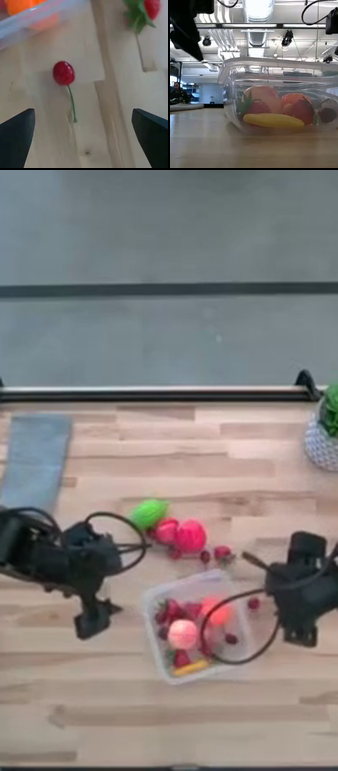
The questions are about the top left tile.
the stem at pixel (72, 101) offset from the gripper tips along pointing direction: 2.4 inches
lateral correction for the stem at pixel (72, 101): left
